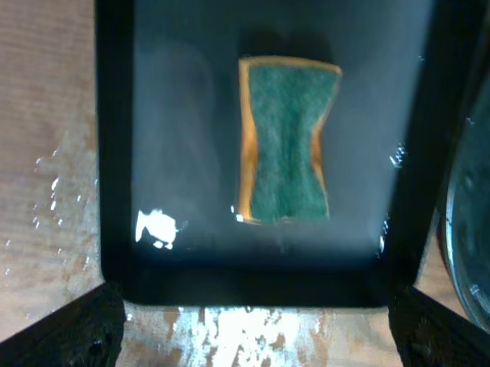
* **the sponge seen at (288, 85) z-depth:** 17.0 centimetres.
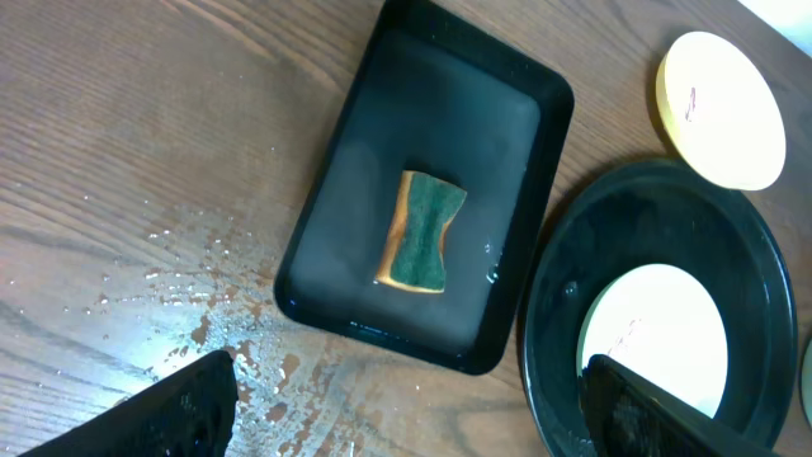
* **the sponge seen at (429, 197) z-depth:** 32.7 centimetres.
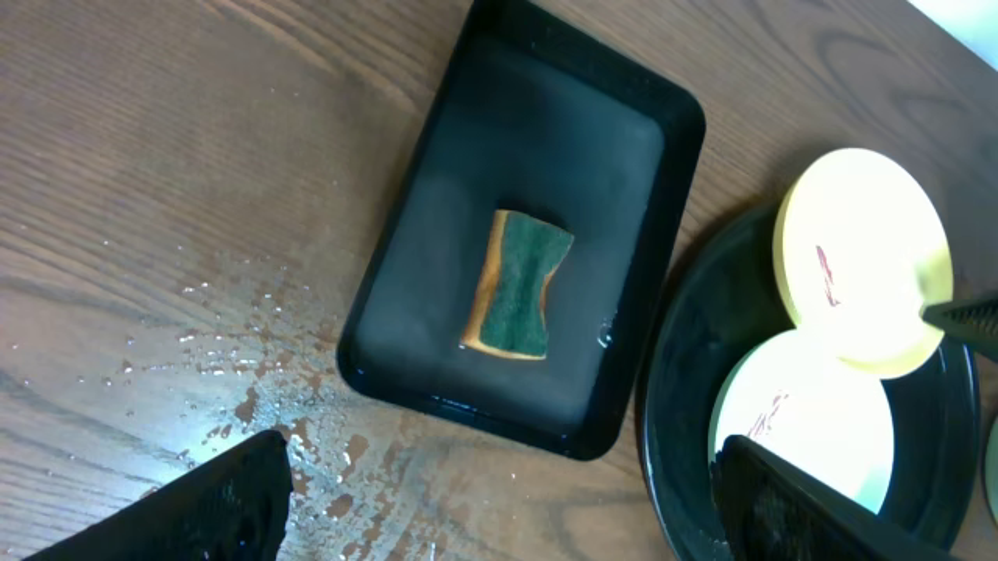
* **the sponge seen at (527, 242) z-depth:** 32.7 centimetres.
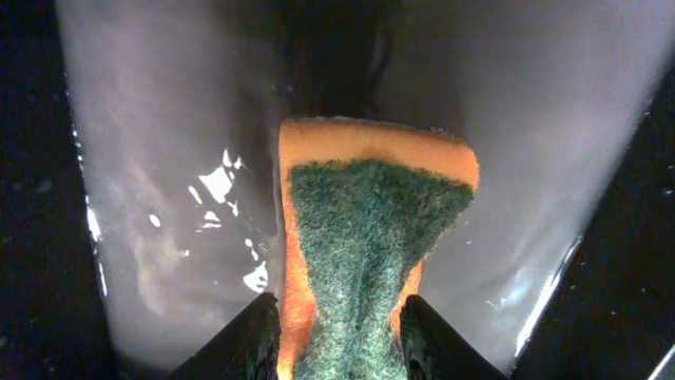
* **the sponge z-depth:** 7.2 centimetres.
